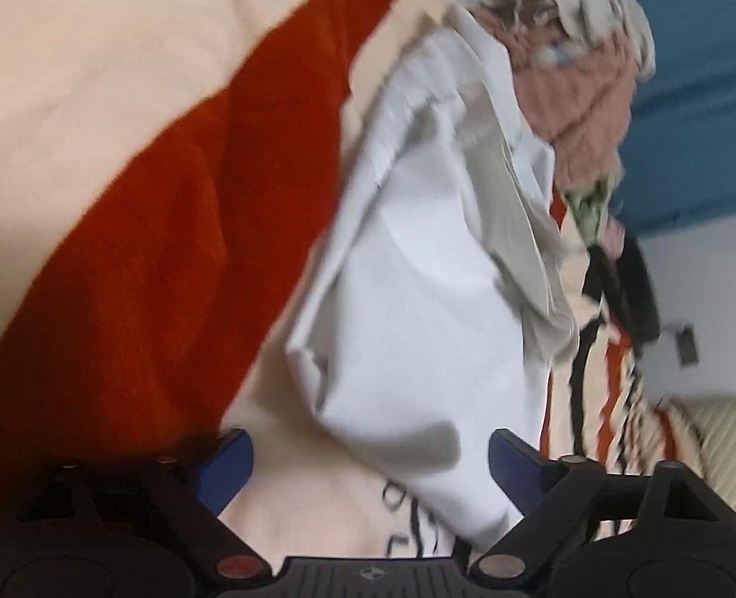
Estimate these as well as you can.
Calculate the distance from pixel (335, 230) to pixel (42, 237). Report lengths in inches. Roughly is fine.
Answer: Approximately 5 in.
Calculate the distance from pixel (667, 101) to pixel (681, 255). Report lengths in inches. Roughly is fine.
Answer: Approximately 31 in.
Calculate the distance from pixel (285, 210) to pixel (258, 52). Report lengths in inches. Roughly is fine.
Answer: Approximately 3 in.
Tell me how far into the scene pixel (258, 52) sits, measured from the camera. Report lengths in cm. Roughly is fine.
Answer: The camera is 17 cm from pixel (258, 52).
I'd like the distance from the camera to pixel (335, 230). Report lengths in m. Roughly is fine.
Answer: It's 0.18 m away.
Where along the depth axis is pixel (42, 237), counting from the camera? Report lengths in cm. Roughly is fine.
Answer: It's roughly 9 cm from the lens.
